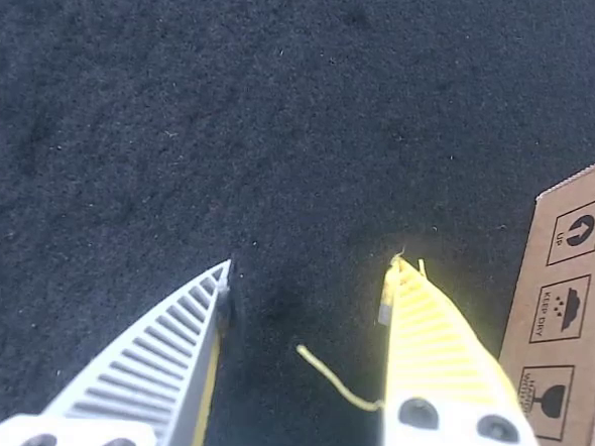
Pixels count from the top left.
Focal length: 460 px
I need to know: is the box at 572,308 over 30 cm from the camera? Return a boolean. False
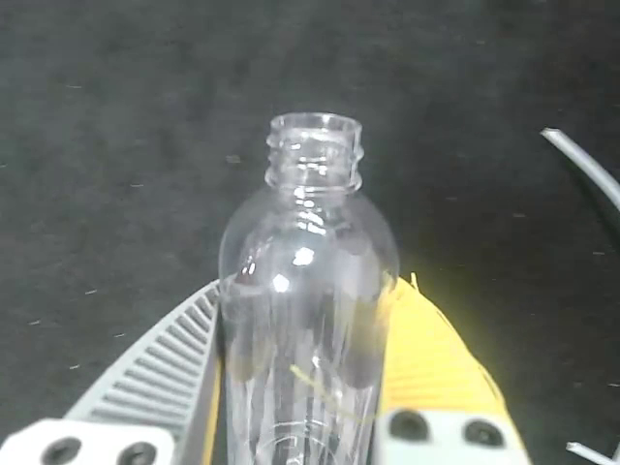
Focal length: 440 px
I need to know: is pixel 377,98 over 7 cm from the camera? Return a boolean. True
